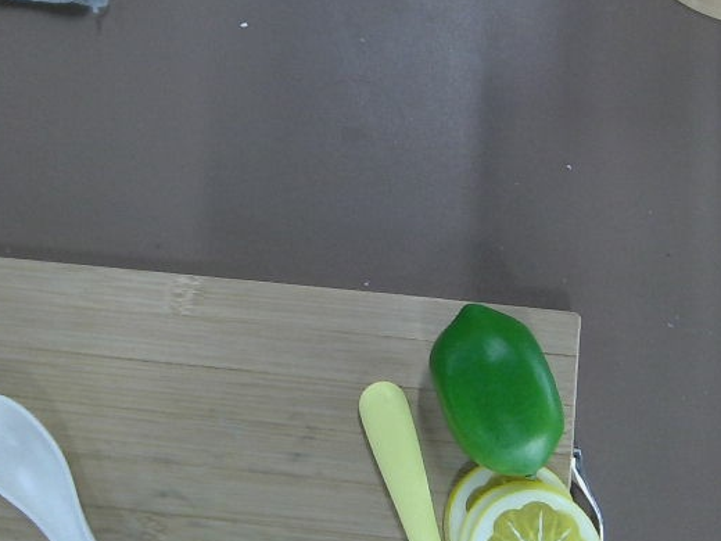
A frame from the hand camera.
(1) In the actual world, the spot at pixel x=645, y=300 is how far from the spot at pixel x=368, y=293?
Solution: 137 mm
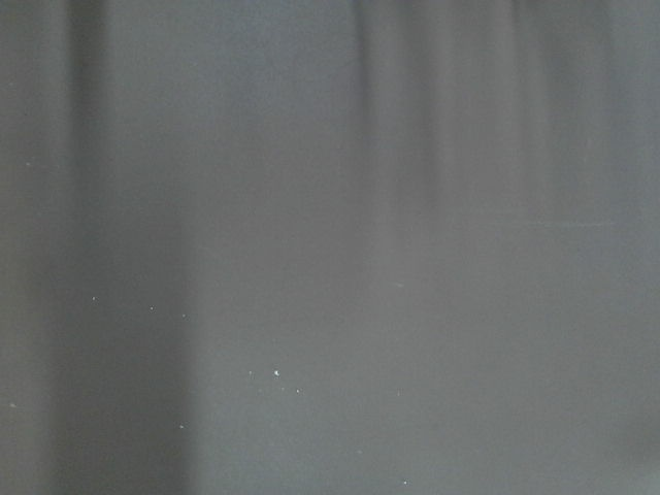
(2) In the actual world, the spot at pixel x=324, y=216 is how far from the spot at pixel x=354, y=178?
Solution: 35 mm
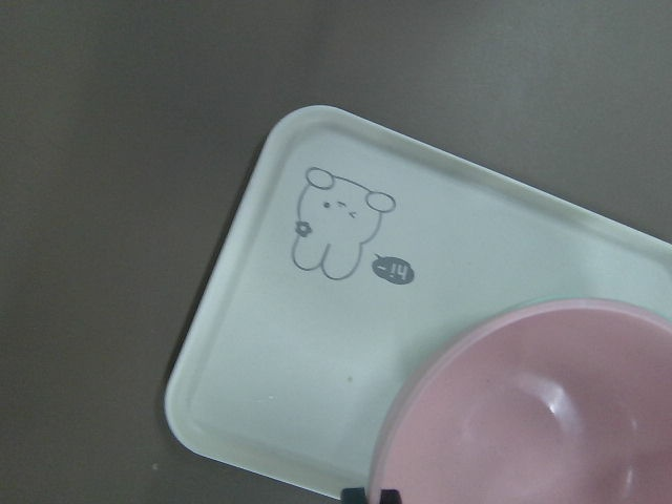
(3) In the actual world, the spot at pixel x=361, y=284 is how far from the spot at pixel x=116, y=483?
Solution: 190 mm
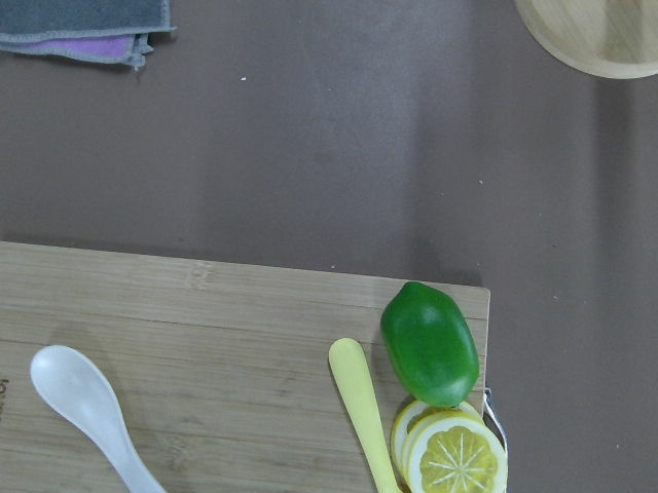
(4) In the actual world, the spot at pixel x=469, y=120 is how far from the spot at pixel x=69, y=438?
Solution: 337 mm
